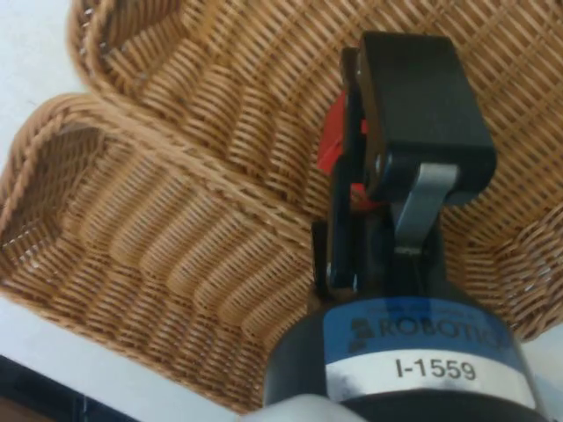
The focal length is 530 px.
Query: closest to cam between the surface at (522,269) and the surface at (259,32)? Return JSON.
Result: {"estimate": "surface at (259,32)"}
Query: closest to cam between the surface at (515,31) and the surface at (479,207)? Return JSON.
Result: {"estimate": "surface at (515,31)"}
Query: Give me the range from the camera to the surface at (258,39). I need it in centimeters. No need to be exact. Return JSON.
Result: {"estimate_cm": 28}
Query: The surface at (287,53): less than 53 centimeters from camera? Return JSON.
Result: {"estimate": true}
